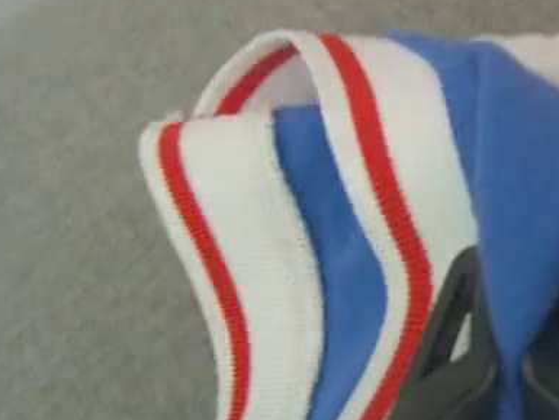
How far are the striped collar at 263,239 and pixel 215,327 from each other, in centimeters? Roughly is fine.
2cm

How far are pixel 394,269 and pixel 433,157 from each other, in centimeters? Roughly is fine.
2cm

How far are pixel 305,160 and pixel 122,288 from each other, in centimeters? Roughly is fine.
6cm

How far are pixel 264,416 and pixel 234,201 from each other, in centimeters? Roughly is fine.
4cm

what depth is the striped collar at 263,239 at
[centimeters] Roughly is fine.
16cm

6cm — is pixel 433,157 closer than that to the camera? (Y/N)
N

